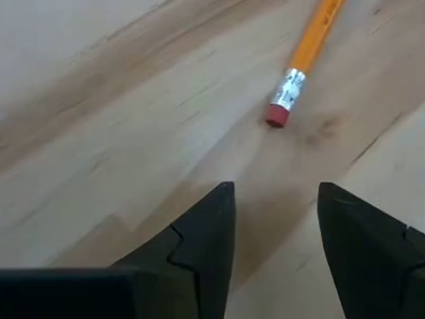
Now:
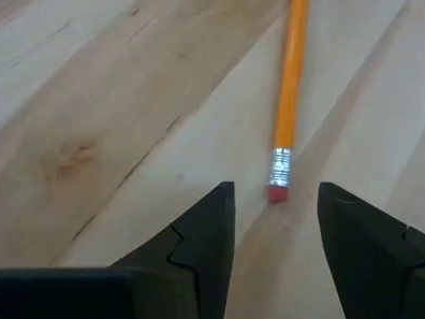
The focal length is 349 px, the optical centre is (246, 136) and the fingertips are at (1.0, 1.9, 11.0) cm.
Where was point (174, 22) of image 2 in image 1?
[407, 24]
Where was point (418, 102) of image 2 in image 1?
out of view
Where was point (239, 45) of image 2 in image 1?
out of view
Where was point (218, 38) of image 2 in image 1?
out of view
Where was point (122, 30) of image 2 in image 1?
[366, 26]
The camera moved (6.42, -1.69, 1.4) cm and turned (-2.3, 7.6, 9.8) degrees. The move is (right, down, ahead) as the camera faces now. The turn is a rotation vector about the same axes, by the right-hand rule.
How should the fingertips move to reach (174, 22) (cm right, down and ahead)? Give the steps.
Same point in image 1: (407, 24)
Lens distortion: small
Corrected for the turn = (407, 24) rotated by (2.3, -7.6, -9.8) degrees = (334, -7)
Shift in x = 334 − 174 = 160 px
Pixels from centre = 334 − 246 = 88 px
Depth = (focal length × move right − pixels from centre × move ahead) / shift = (349 × 6.42 − 88 × 1.4) / 160 = (2240.58 − 123.2) / 160 = 2117.38 / 160 = 13.2 cm
Right of the camera = (x − centre x) × depth / focal length = (174 − 246) × 13.2 / 349 = -2.7 cm
Down from the camera = (y − centre y) × depth / focal length = (22 − 136) × 13.2 / 349 = -4.3 cm
From the fingertips = (right, down, depth) − fingertips = (-2.7, -4.3, 13.2) − (1.0, 1.9, 11.0) = (-3.7, -6.2, 2.2) cm
Between the fingers? no
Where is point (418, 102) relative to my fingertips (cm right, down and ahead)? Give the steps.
Same point in image 1: out of view, so can't triangulate
Depth ≈ 17.1 cm
Right of the camera = (x − centre x) × depth / focal length = (418 − 246) × 17.1 / 349 = 8.4 cm
Down from the camera = (y − centre y) × depth / focal length = (102 − 136) × 17.1 / 349 = -1.7 cm
From the fingertips = (right, down, depth) − fingertips = (8.4, -1.7, 17.1) − (1.0, 1.9, 11.0) = (7.4, -3.6, 6.1) cm
Between the fingers? no
